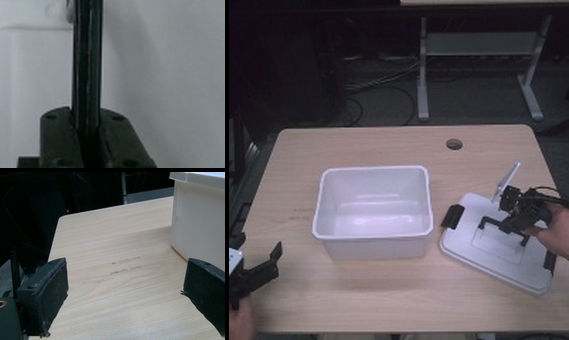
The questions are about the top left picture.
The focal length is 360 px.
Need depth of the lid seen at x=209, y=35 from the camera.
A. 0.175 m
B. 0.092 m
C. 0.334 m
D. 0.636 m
A
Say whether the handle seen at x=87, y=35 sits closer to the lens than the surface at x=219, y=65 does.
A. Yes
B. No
A
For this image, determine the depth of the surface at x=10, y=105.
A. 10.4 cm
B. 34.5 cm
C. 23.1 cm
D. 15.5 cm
D
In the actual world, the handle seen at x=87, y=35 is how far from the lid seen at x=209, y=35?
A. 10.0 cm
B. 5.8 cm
A
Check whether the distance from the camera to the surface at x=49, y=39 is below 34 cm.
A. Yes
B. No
A
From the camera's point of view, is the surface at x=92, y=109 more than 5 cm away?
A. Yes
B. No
A
